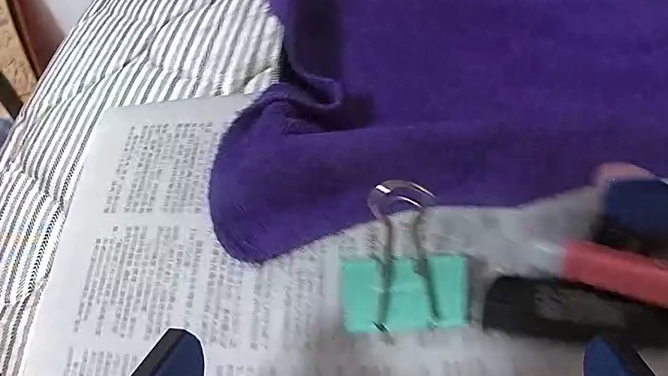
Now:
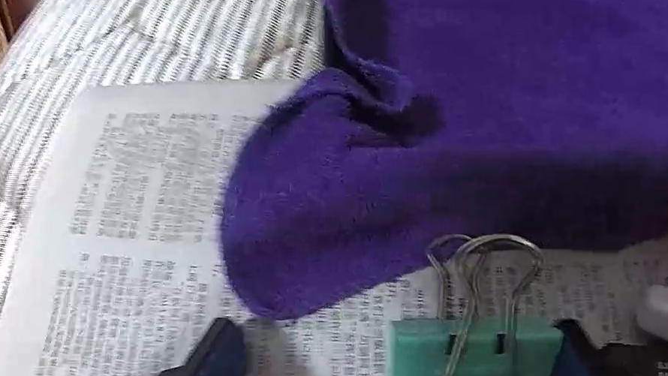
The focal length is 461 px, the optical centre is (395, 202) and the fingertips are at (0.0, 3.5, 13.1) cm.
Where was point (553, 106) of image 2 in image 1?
[476, 93]
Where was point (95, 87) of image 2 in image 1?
[118, 107]
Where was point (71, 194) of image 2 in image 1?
[104, 185]
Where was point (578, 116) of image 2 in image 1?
[498, 99]
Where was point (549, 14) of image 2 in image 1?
[481, 18]
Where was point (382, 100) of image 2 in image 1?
[319, 102]
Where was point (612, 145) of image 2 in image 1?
[526, 120]
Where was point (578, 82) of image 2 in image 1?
[503, 71]
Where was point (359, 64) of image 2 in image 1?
[304, 77]
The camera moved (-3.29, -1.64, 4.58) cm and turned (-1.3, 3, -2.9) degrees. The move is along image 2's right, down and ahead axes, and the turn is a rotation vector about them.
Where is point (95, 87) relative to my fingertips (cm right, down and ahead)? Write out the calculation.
Same point in image 1: (118, 107)
Lens distortion: too large to triangulate
Depth by eye ≈ 16.6 cm
Right of the camera ≈ -13.1 cm
Down from the camera ≈ -5.0 cm
Offset = (right, down, depth) − fingertips = (-13.1, -5.0, 16.6) − (0.0, 3.5, 13.1) = (-13.1, -8.5, 3.5) cm
Between the fingers? no
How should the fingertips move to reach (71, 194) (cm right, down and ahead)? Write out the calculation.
Same point in image 1: (104, 185)
Lens distortion: too large to triangulate
Depth by eye ≈ 13.7 cm
Right of the camera ≈ -11.7 cm
Down from the camera ≈ -0.3 cm
Offset = (right, down, depth) − fingertips = (-11.7, -0.3, 13.7) − (0.0, 3.5, 13.1) = (-11.7, -3.8, 0.6) cm
Between the fingers? no
